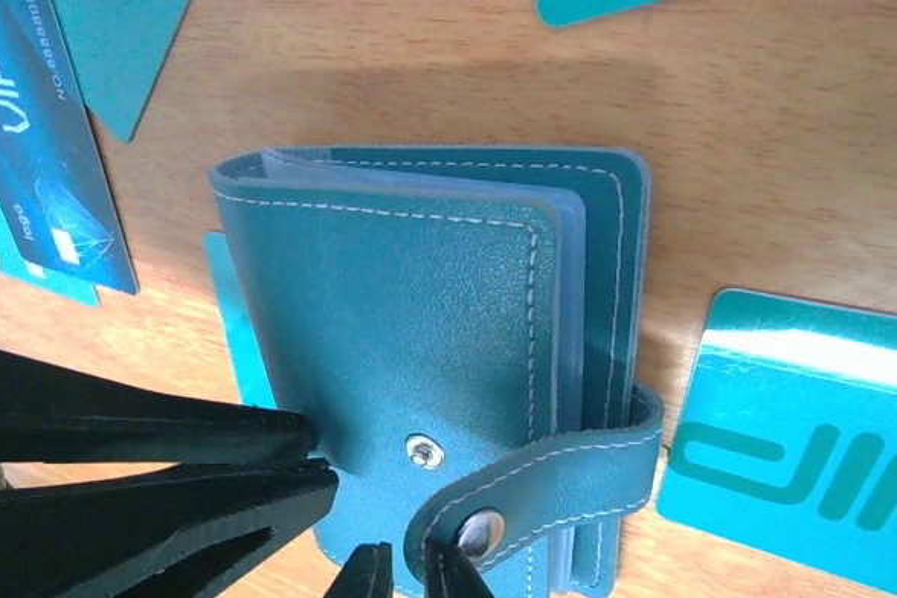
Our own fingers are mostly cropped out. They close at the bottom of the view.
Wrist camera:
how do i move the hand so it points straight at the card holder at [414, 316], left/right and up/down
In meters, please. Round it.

0.00 right and 0.04 up

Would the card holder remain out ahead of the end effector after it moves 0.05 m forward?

no

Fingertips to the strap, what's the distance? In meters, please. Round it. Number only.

0.03

